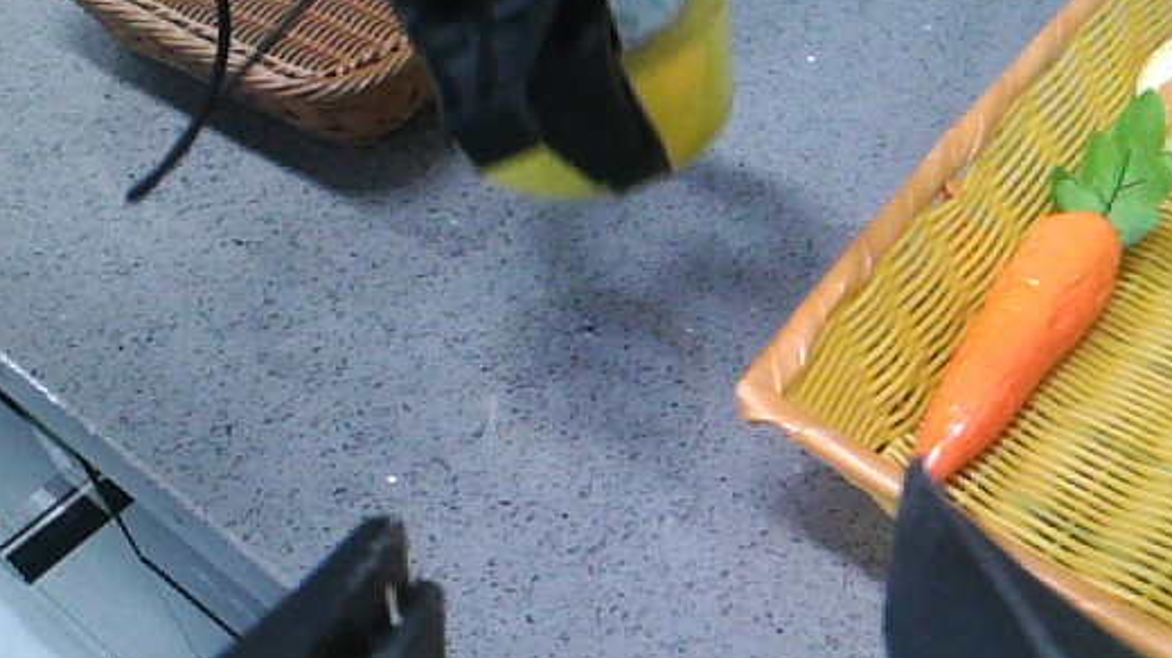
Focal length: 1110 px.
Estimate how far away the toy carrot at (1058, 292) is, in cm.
40.2
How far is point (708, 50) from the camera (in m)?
0.372
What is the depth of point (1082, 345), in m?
0.431
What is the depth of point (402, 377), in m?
0.430
